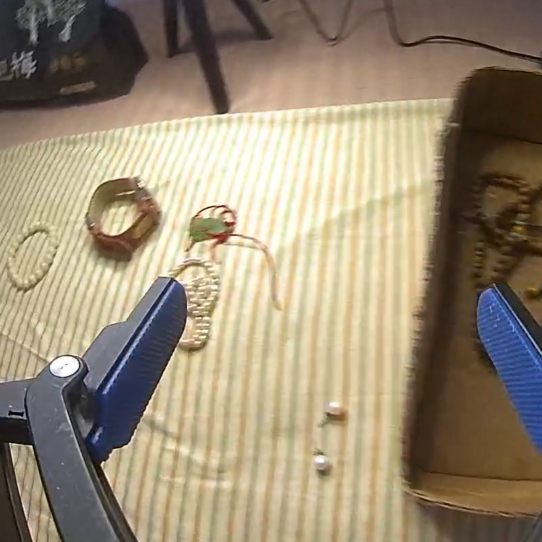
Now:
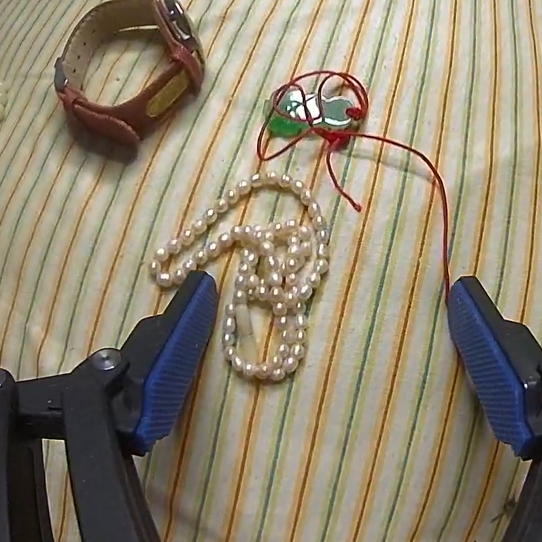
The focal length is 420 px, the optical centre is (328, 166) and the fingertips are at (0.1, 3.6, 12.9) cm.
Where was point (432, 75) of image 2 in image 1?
[270, 196]
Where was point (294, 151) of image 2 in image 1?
[201, 246]
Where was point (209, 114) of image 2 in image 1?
[163, 234]
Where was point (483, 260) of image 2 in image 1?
[292, 283]
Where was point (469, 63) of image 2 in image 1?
[291, 184]
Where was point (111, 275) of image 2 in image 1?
[124, 312]
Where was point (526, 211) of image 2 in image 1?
[319, 257]
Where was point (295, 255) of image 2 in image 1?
[203, 290]
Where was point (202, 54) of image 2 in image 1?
[157, 205]
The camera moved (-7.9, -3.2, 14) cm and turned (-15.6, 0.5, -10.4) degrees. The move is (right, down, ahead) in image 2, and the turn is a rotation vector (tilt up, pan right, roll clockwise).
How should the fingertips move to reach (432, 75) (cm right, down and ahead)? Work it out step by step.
Match in image 1: (270, 196)
Lens distortion: small
With the camera's turn undone = (270, 196) rotated by (15.6, -0.5, 10.4) degrees = (271, 69)
Parallax in x = 271 − 432 = -161 px
Pixels from centre = 271 − 328 = -57 px
Depth = (focal length × move right − pixels from centre × move ahead) ÷ parallax = (420 × (-7.9) − (-57) × 14) ÷ (-161) = (-3318 − (-798)) ÷ (-161) = -2520 ÷ (-161) = 15.7 cm
Right of the camera ≈ 4.1 cm
Down from the camera ≈ -3.5 cm
Offset = (right, down, depth) − fingertips = (4.1, -3.5, 15.7) − (0.1, 3.6, 12.9) = (4.0, -7.1, 2.8) cm
Would closing now pinch that exact spot? no
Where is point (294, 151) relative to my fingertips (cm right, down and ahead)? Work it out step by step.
Match in image 1: (201, 246)
Lens distortion: too large to triangulate
Depth by eye ≈ 13.8 cm
Right of the camera = (x − centre x) × depth ÷ focal length = (294 − 328) × 13.8 ÷ 420 = -1.1 cm
Down from the camera = (y − centre y) × depth ÷ focal length = (151 − 166) × 13.8 ÷ 420 = -0.5 cm
Offset = (right, down, depth) − fingertips = (-1.1, -0.5, 13.8) − (0.1, 3.6, 12.9) = (-1.2, -4.1, 0.9) cm
Would closing now pinch that exact spot? no
